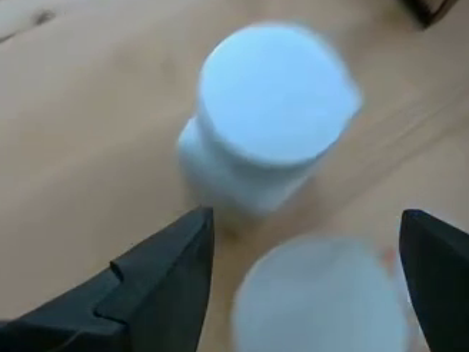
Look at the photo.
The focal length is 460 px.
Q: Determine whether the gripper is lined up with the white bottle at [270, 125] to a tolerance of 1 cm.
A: No
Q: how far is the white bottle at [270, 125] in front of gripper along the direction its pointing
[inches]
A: 0.6
